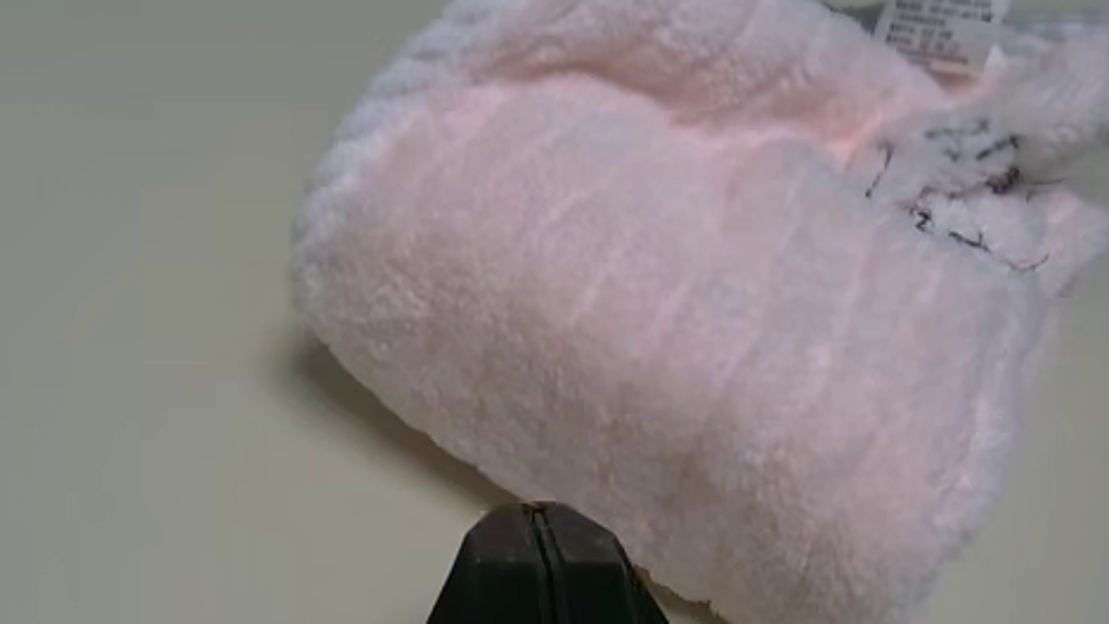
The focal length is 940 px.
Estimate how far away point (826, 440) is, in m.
0.155
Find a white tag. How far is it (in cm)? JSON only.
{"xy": [949, 3], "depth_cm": 22.0}
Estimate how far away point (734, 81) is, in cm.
19.4
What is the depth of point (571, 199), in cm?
17.2
